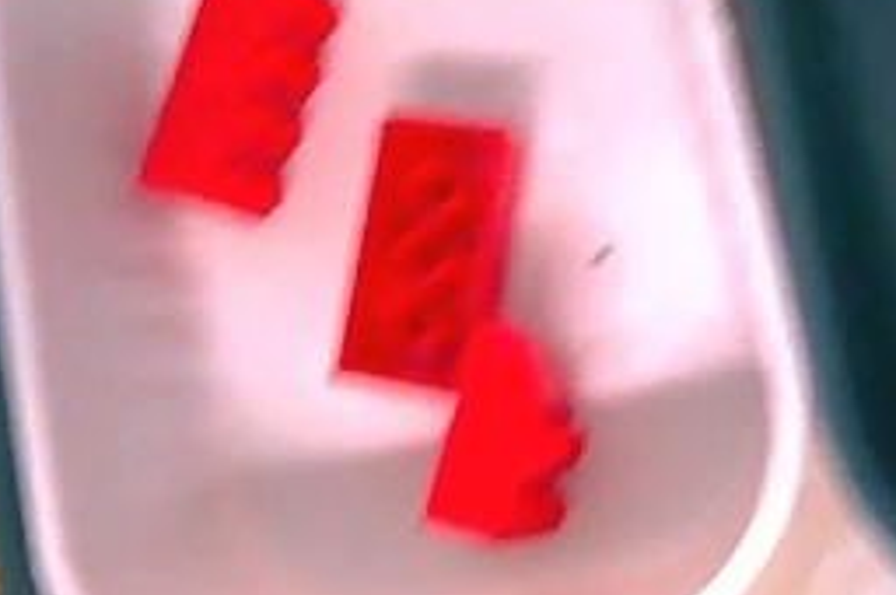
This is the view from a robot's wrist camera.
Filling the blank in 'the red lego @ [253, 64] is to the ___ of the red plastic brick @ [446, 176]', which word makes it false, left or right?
right
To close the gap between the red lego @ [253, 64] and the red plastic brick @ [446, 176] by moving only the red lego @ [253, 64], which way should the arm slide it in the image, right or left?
right
